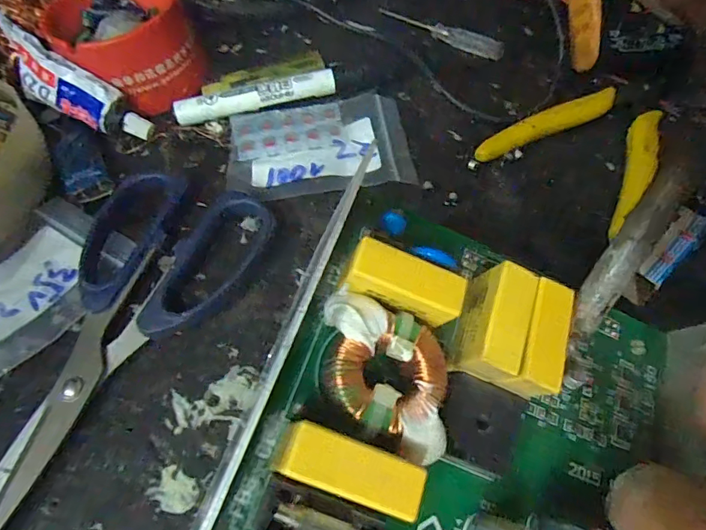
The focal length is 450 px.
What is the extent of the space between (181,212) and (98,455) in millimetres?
118

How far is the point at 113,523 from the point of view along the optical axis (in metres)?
0.164

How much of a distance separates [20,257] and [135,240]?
0.057 m

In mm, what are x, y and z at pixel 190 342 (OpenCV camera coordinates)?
(-70, 33, 195)

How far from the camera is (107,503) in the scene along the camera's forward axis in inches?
6.58

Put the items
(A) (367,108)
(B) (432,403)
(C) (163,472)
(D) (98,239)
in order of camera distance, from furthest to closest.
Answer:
1. (A) (367,108)
2. (D) (98,239)
3. (C) (163,472)
4. (B) (432,403)

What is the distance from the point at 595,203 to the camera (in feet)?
0.763

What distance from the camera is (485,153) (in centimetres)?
23.8

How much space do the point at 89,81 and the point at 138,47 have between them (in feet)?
0.109

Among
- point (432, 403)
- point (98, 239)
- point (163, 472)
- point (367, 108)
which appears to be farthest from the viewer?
point (367, 108)

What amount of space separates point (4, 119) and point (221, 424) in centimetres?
21.1

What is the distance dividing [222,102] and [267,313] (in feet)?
0.447

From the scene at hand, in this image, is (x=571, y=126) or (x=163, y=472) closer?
(x=163, y=472)

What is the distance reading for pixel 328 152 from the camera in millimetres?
242

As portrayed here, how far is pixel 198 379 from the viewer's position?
18.8cm

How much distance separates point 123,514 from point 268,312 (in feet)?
0.298

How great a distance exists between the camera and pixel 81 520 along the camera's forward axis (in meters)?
0.164

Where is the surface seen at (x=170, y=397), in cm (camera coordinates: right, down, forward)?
(-7.5, 5.4, 18.5)

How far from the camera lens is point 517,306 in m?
0.104

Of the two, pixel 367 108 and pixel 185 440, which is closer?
pixel 185 440

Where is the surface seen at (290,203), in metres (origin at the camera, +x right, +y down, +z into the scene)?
(-0.032, -0.031, 0.230)

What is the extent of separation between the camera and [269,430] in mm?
98

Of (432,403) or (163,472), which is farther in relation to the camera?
(163,472)
